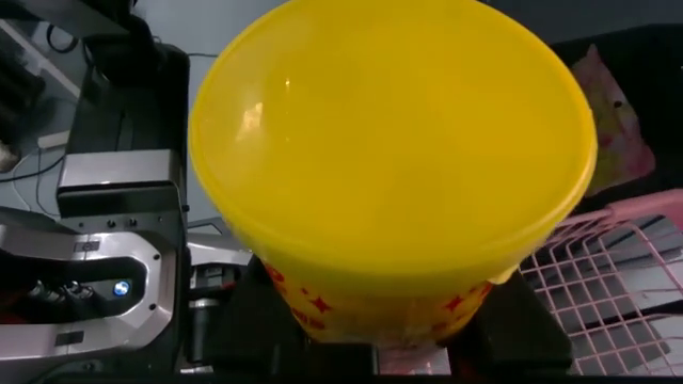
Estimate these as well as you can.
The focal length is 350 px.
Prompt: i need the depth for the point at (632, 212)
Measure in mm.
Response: 313 mm

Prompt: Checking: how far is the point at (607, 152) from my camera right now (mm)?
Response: 374 mm

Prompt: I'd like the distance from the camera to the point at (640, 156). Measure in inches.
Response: 13.7 in

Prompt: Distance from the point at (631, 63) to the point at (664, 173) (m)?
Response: 0.124 m

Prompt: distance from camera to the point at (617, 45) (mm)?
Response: 380 mm

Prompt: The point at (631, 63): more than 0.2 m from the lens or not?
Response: yes

